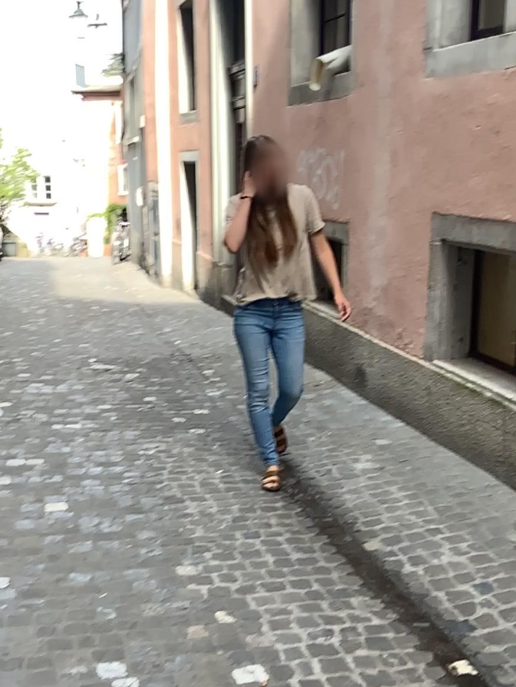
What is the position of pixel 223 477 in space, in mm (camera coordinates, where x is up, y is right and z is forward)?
(-679, -174, 4713)

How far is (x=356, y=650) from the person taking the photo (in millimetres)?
2995

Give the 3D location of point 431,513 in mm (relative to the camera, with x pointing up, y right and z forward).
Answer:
(-744, 759, 4095)

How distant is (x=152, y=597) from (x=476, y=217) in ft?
7.70

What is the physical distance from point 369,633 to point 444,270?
242 centimetres

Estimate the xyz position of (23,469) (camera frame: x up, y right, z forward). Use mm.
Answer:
(-631, -1174, 4681)

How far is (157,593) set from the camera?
11.1ft

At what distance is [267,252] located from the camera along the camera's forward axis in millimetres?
4396

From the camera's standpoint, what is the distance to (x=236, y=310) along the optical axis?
14.9ft

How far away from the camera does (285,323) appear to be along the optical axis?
447cm

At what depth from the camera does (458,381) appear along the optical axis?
15.8 ft

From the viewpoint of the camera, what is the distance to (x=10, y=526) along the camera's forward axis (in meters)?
3.93

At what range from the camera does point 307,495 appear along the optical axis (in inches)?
175

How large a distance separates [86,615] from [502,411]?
212 cm

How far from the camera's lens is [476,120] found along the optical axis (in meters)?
4.43
